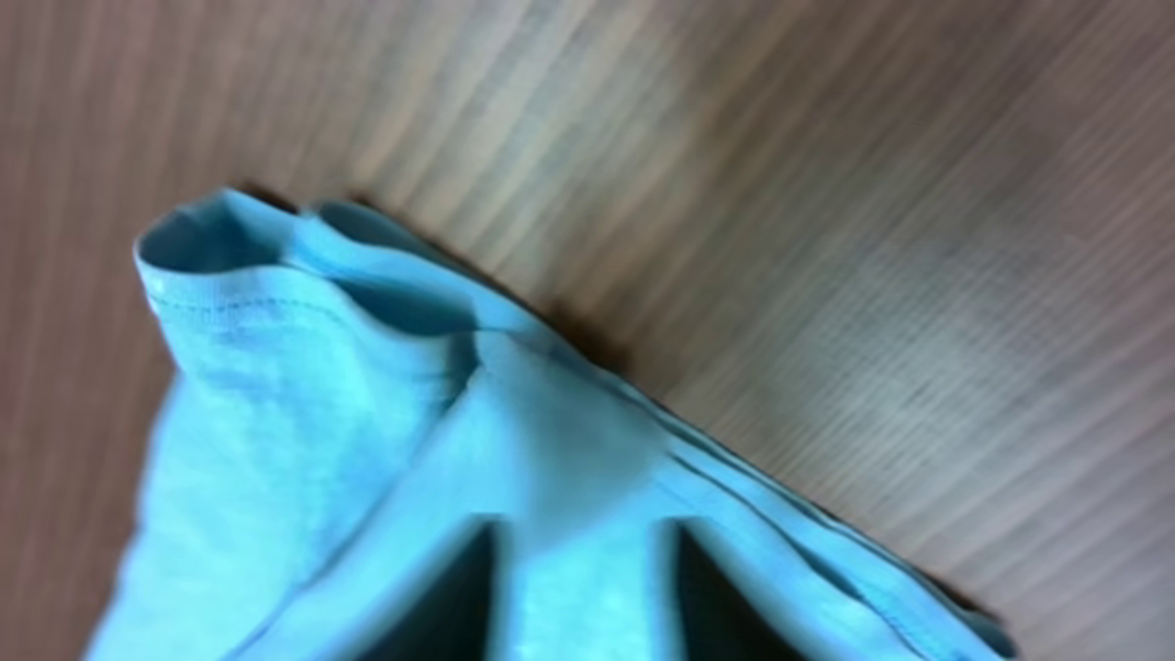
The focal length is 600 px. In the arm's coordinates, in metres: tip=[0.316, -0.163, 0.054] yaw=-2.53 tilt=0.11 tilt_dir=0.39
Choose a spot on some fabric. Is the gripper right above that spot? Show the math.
Fabric: pixel (390, 419)
Where the gripper would land: (607, 383)
Gap right in the image ≈ -0.052 m
Gap up in the image ≈ -0.008 m
Image right, in the arm's axes = (cos(yaw), sin(yaw)) = (cos(-2.53), sin(-2.53)) = (-0.819, -0.574)
Image up, in the arm's axes = (-sin(yaw), cos(yaw)) = (0.574, -0.819)
Move = gap right × image right + gap up × image up = -0.052 × (-0.819, -0.574) + (-0.008) × (0.574, -0.819) = (0.038, 0.036) m
Target = tip + move = (0.316, -0.163) + (0.038, 0.036) = (0.354, -0.127) m
Distance to move = √(0.038² + 0.036²) = 0.052 m
Lined up (within 0.02 m)? 0.052 ≥ 0.02, so no
